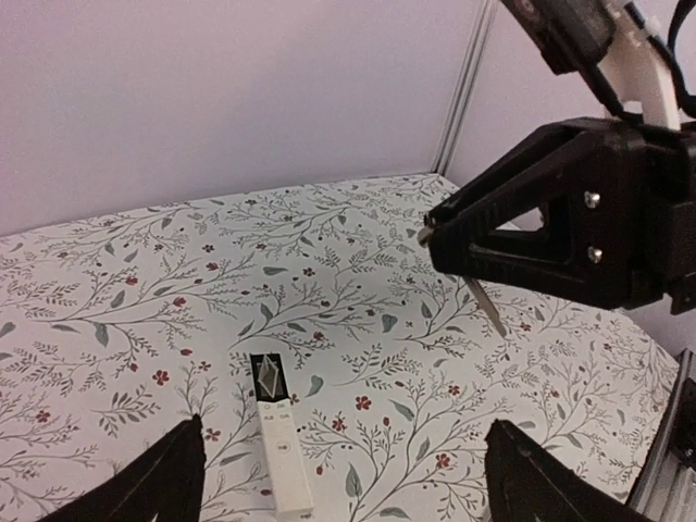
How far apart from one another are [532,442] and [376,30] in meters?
0.694

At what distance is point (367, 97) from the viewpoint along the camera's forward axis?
2.222 feet

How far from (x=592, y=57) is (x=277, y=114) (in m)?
0.563

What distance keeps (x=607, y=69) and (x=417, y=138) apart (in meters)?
0.756

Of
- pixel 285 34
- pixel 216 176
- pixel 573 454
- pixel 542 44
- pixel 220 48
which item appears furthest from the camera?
pixel 216 176

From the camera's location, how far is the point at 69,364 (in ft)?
0.954

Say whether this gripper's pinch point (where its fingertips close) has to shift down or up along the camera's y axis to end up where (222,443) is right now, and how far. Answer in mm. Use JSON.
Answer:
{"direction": "down", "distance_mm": 108}

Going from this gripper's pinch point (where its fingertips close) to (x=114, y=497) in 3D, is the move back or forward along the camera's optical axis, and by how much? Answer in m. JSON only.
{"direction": "back", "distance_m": 0.041}

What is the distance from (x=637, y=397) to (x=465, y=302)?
1.003 feet

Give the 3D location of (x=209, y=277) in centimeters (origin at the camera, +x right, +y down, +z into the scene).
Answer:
(-16.8, 2.7, 44.0)

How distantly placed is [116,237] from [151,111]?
0.623 ft

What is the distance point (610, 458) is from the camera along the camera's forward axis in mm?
311

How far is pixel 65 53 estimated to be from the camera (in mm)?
340

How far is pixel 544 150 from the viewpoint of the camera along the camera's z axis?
13.2 cm

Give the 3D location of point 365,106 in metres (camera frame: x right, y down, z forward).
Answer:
(0.042, -0.294, 0.689)

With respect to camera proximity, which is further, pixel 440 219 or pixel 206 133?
pixel 206 133

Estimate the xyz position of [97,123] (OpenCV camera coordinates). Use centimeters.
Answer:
(-35.0, -18.8, 42.3)

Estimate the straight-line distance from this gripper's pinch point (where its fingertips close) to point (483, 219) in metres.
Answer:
0.088

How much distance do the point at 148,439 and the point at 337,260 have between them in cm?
34.0

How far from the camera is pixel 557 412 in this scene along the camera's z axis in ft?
1.188

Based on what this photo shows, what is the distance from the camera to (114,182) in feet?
1.601

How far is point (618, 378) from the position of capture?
0.418 m

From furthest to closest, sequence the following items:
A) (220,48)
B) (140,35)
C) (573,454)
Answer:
(220,48) → (140,35) → (573,454)

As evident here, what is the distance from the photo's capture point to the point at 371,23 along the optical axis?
0.580 m

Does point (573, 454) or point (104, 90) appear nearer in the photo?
point (573, 454)

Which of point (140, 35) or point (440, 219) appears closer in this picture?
point (440, 219)

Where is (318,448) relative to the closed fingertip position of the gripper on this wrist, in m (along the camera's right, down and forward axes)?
(-0.024, 0.116, 0.200)
